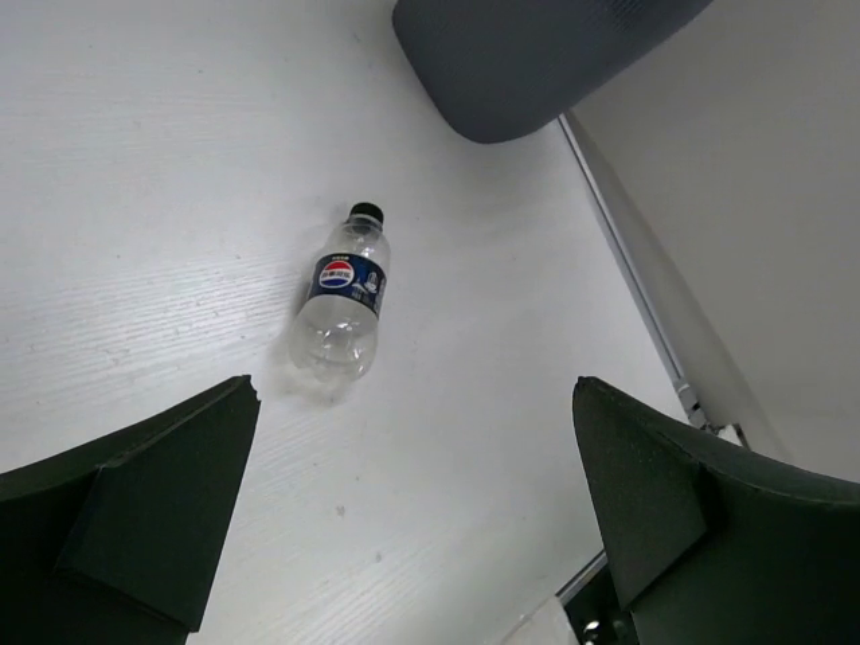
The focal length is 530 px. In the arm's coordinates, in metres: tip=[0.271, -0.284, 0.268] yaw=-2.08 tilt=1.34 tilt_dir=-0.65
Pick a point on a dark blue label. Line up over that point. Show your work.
Dark blue label: at (350, 280)
Spot straight below the gripper: (221, 485)
Gap right in the image ≈ 0.057 m
Gap up in the image ≈ 0.143 m
Image right, in the arm's axes = (cos(yaw), sin(yaw)) = (cos(-2.08), sin(-2.08)) = (-0.487, -0.873)
Image up, in the arm's axes = (-sin(yaw), cos(yaw)) = (0.873, -0.487)
Move = gap right * image right + gap up * image up = 0.057 * (-0.487, -0.873) + 0.143 * (0.873, -0.487) = (0.097, -0.119) m
Target = tip + move = (0.271, -0.284) + (0.097, -0.119) = (0.368, -0.403) m
Distance to move = sqrt(0.097^2 + (-0.119)^2) = 0.154 m
Lined up to begin with (within 0.02 m)? 0.154 >= 0.02, so no
